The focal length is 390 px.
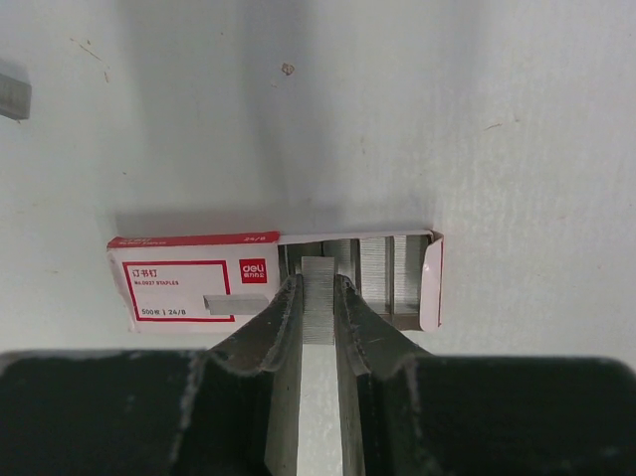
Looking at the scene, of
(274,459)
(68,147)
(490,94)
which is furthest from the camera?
(68,147)

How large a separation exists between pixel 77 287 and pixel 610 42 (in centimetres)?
22.1

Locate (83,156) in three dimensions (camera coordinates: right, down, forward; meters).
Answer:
(-0.091, -0.032, 0.151)

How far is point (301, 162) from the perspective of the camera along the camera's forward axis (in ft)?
0.470

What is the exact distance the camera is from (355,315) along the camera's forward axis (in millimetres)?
102

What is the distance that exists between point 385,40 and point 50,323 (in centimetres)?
18.6

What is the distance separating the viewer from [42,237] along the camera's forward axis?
164mm

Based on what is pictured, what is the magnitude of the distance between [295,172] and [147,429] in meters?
0.121

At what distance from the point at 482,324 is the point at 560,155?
0.233 ft

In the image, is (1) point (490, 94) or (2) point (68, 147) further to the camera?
(2) point (68, 147)

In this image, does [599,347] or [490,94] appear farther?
[599,347]

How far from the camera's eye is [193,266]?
14.7 cm

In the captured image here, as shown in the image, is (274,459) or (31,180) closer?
(274,459)

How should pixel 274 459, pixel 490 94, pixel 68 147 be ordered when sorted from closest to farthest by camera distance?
pixel 274 459 < pixel 490 94 < pixel 68 147

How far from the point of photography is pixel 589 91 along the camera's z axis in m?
0.127

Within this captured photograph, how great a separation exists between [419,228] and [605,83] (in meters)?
0.076

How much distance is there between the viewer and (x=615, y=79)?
0.125 metres

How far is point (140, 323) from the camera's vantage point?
158mm

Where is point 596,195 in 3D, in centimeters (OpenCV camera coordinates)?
(10.0, -1.5, 13.7)

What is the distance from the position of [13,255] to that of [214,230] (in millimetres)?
93

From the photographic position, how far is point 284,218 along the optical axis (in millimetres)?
151

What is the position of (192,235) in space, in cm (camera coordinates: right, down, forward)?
(-5.0, -0.1, 15.7)

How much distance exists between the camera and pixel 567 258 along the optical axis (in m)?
0.146
